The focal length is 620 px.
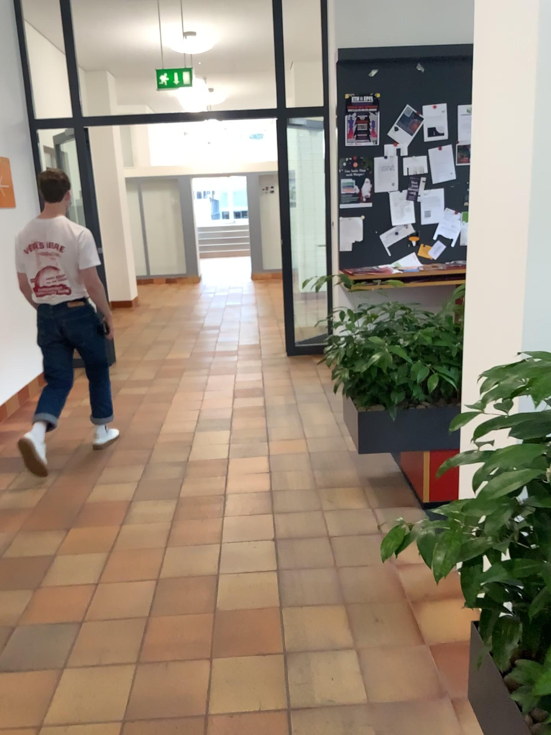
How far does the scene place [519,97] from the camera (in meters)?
1.69

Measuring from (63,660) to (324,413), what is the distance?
270cm

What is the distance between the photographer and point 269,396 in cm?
493

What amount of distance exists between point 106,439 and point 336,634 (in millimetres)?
2323

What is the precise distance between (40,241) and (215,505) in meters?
1.82

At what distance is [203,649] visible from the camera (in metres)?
2.15

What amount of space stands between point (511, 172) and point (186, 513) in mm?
2184

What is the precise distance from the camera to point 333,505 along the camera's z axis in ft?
10.3

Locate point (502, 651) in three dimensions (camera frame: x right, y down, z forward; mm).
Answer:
(430, 551, 1162)

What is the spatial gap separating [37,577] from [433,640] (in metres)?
1.64

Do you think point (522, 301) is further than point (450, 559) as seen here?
Yes

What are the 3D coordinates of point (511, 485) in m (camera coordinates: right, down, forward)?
(0.41, 0.22, 1.07)

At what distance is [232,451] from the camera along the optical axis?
12.8 feet

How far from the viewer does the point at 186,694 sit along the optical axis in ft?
6.42

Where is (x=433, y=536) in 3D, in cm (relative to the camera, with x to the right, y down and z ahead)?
(30, 34, 117)

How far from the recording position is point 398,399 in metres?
2.85

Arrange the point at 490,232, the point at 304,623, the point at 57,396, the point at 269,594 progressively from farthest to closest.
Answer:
the point at 57,396, the point at 269,594, the point at 304,623, the point at 490,232

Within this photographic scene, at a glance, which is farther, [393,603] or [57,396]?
[57,396]

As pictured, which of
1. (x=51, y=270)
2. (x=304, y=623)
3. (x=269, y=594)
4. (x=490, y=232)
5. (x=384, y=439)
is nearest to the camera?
(x=490, y=232)

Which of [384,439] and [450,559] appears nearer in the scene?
[450,559]

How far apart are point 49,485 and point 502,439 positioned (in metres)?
2.69

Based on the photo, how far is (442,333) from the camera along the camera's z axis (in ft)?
9.41

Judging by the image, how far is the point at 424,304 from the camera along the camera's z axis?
325 cm
